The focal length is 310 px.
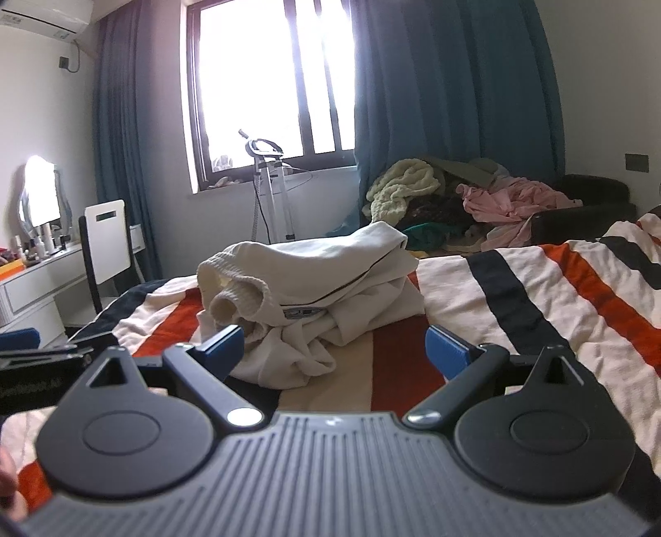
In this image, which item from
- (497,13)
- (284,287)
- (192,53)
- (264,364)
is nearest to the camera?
(264,364)

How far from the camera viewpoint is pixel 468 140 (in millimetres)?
1644

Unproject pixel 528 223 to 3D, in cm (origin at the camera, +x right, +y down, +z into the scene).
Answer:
(76.8, -12.1, 106.4)

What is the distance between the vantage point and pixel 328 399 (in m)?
0.329

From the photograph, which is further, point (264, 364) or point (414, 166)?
point (414, 166)

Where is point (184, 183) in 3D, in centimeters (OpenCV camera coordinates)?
(-102.0, -47.4, 185.4)

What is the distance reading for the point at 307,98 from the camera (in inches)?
71.41

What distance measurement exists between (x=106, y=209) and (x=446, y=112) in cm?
194.4

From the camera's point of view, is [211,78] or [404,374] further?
[211,78]

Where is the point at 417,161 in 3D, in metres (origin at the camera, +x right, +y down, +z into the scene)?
(0.402, -0.461, 1.456)

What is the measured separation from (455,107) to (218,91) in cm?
157.3

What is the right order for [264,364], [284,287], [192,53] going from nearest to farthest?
[264,364], [284,287], [192,53]

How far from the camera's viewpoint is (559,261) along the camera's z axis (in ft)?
1.762

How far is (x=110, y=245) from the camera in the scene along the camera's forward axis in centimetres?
127.0

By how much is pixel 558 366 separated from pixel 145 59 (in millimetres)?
2581

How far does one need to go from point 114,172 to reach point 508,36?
9.587 ft

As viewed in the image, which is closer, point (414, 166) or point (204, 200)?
point (414, 166)

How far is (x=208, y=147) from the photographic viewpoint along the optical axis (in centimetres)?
189.7

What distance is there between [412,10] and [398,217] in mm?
1456

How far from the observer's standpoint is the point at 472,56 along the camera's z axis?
155.3 centimetres

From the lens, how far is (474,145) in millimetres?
1644

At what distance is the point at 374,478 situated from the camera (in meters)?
0.040

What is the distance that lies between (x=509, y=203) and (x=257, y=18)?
2026 mm
